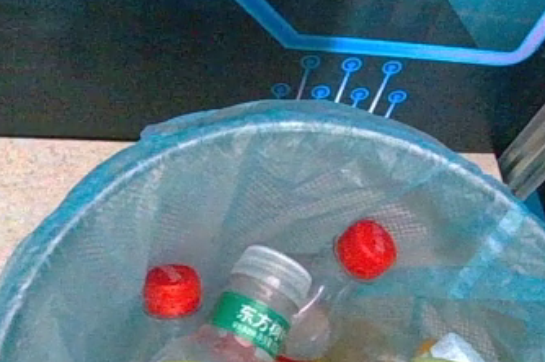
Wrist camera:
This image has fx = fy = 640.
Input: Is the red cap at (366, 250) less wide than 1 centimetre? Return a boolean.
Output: false
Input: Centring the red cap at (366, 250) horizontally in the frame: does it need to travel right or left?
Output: left
